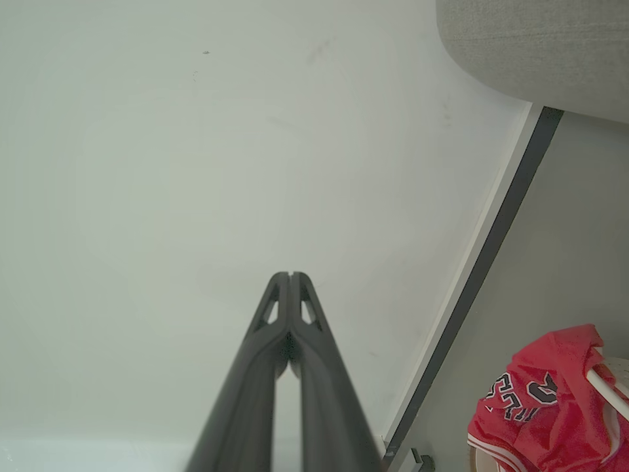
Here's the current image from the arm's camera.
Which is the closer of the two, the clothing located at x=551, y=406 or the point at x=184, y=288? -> The clothing located at x=551, y=406, I think.
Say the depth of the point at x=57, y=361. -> It's about 71.2 cm away.
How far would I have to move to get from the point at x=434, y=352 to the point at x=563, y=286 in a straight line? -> Just about 35.9 cm.
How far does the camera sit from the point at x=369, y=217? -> Depth: 62.7 cm.
